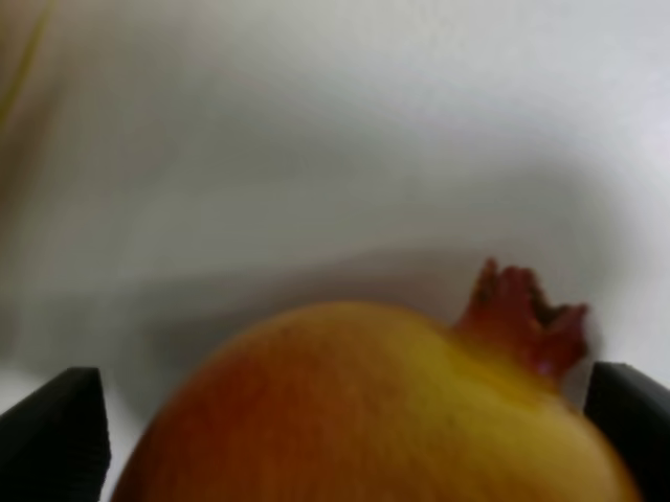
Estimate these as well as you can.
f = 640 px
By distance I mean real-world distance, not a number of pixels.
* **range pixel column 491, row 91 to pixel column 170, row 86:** 5.5cm
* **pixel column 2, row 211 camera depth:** 12.0cm
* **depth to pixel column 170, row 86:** 11.0cm
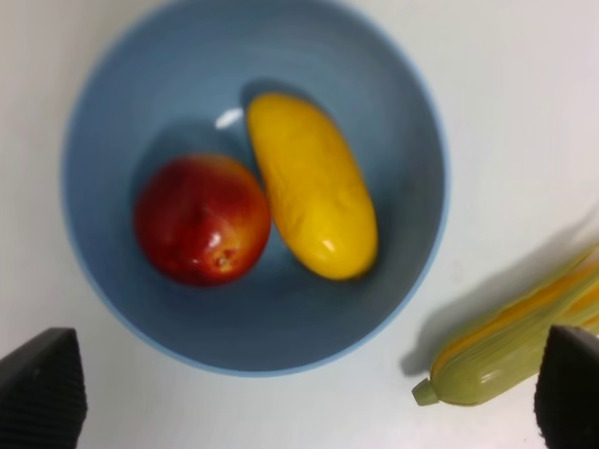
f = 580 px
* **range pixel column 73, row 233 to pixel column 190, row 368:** 14.0cm
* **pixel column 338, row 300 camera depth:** 34.3cm
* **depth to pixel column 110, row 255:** 32.2cm
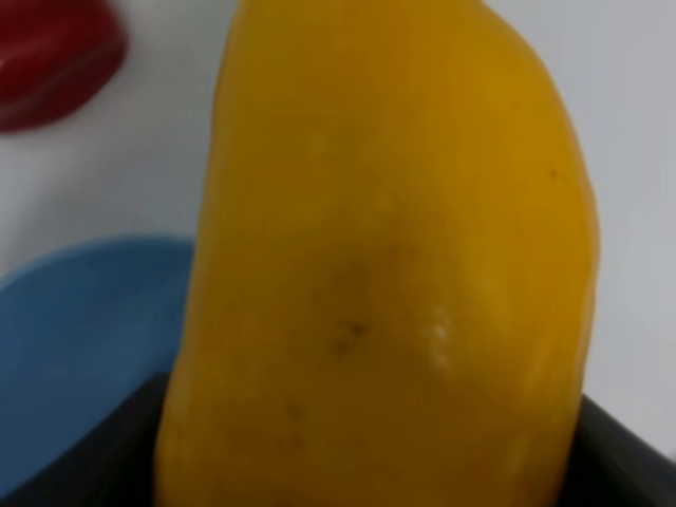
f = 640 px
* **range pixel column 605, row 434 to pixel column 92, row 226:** 27.2cm
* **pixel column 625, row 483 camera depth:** 9.7cm
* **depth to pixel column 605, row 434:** 10.7cm
